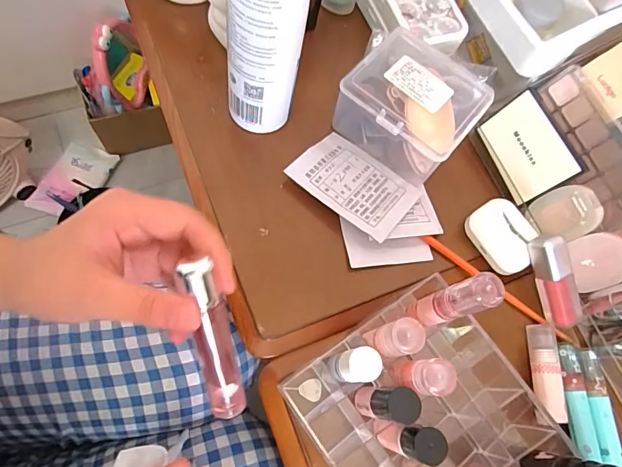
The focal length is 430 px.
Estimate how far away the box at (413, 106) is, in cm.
35.8
